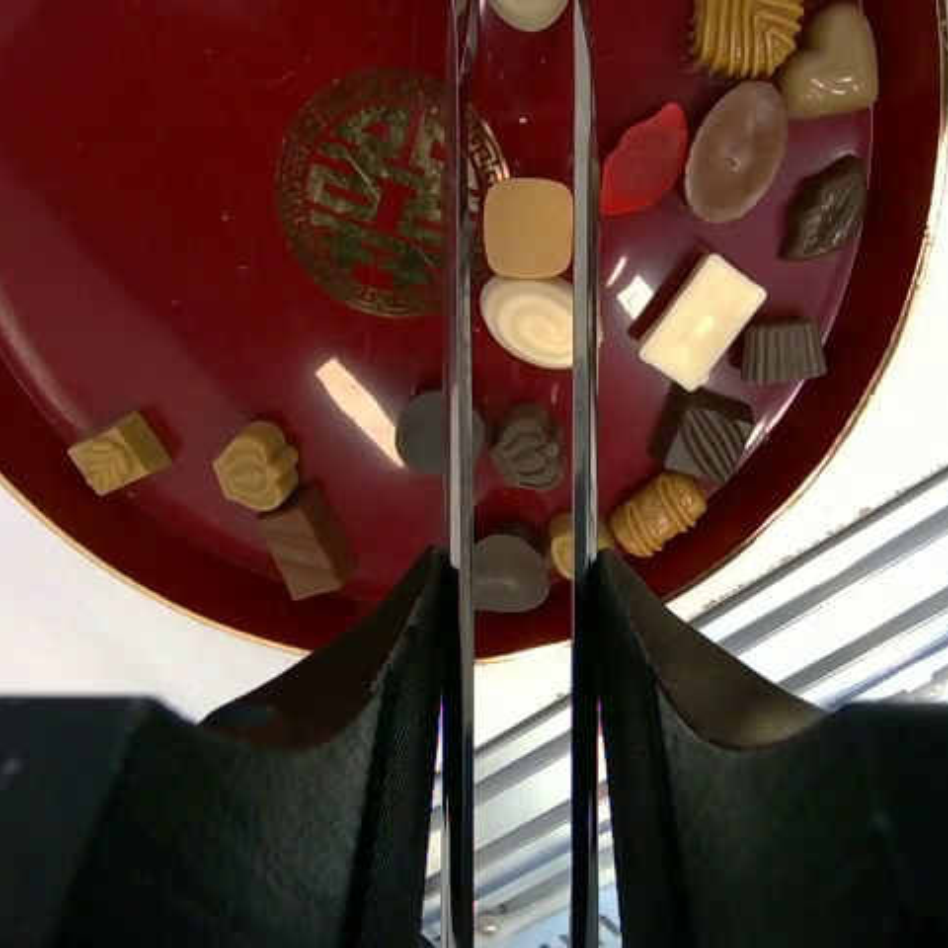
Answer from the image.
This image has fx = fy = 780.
The physical width of the cream-white chocolate at pixel (x=713, y=307) comes out to 21 millimetres.
The cream-white chocolate at pixel (x=713, y=307) appears at a camera distance of 224 millimetres.
The glossy plate sits 231 millimetres from the camera.
At its longest, the cream-white chocolate at pixel (x=713, y=307) measures roughly 36 millimetres.
